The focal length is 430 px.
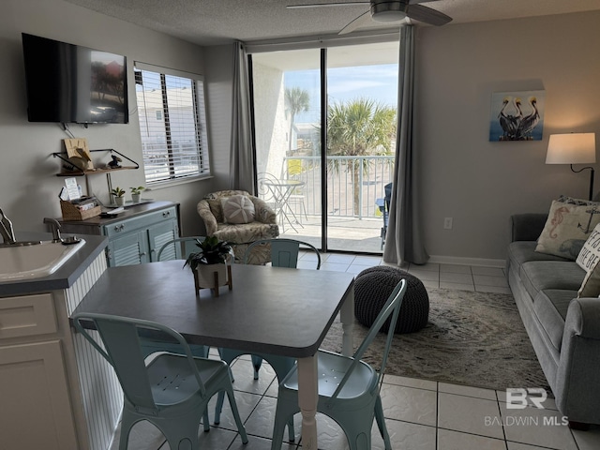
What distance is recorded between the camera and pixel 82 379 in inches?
68.8

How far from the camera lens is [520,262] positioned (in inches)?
127

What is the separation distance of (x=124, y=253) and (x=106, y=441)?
160 cm

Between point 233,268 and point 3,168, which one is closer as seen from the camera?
point 233,268

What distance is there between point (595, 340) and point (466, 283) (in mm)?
2103

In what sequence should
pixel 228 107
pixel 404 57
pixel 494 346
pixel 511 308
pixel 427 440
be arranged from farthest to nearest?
pixel 228 107 → pixel 404 57 → pixel 511 308 → pixel 494 346 → pixel 427 440

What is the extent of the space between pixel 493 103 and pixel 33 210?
162 inches

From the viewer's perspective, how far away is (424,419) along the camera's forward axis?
2150mm

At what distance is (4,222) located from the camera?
6.68ft

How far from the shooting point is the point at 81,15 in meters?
3.38

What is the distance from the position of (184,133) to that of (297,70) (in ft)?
5.03

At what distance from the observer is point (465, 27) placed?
13.7 feet

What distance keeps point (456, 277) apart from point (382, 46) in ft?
8.61

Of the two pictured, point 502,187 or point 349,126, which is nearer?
point 502,187

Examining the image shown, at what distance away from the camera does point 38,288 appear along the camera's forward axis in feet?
5.13

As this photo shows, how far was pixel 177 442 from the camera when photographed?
1.58 meters

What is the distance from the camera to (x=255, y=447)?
1.97 m

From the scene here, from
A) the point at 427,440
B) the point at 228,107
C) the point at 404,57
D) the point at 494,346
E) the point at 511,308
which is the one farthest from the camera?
the point at 228,107

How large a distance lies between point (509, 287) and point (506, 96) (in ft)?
6.03

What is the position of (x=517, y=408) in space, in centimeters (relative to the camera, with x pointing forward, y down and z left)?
(221, 95, -112)

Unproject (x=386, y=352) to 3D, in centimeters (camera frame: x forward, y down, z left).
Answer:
(168, 50, -34)

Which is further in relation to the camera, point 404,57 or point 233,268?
point 404,57

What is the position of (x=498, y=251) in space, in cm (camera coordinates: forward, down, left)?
(449, 28, -208)
